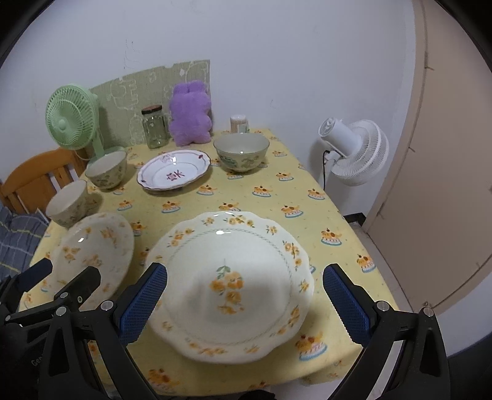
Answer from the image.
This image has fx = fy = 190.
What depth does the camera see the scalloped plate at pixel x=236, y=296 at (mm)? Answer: 222 mm.
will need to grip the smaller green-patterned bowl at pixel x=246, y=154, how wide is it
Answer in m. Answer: 0.102 m.
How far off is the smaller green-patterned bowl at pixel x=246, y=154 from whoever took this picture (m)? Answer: 0.368 m.
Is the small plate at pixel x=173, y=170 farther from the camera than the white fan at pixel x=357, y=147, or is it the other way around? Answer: The white fan.
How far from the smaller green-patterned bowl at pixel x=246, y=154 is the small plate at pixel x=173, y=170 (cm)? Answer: 20.2 cm.
